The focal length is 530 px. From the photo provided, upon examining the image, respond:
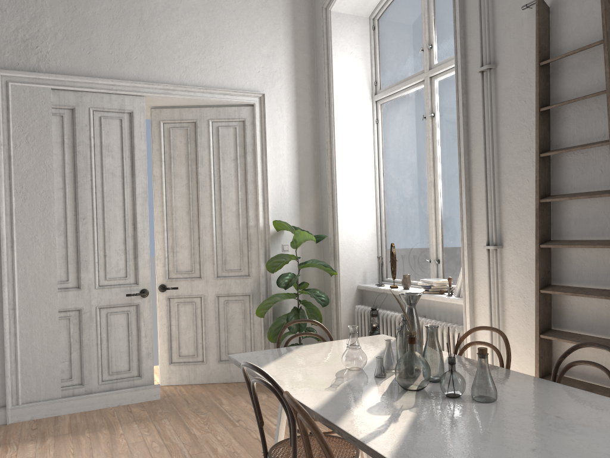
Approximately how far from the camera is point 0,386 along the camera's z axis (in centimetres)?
437

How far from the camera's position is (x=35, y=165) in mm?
4508

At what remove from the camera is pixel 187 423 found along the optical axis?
4.23m

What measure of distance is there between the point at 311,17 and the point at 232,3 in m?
0.89

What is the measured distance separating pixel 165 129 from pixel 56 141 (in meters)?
1.09

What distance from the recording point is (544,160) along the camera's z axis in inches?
118

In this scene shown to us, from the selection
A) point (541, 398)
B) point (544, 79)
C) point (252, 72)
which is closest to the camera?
point (541, 398)

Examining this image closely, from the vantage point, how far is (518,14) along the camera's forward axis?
10.5 ft

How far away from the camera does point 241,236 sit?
538 centimetres

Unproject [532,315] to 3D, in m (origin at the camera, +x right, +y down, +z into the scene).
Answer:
(1.37, 0.50, 3.19)

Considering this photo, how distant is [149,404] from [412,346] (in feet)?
10.7

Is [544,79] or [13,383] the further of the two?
[13,383]

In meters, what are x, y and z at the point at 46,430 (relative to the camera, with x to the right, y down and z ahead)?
(-2.05, 1.56, 4.19)

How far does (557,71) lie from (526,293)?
1302 millimetres

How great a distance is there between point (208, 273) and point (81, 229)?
1.29 m

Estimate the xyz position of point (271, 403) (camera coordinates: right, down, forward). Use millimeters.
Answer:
(-292, 1498, 4663)

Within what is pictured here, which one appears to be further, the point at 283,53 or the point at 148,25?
the point at 283,53

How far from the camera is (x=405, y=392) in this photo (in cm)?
229

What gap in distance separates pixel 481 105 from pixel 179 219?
124 inches

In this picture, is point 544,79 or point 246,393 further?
point 246,393

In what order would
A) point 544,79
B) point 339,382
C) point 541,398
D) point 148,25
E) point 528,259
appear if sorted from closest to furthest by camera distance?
point 541,398 → point 339,382 → point 544,79 → point 528,259 → point 148,25

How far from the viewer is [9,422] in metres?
4.37

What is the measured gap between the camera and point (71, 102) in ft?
15.3
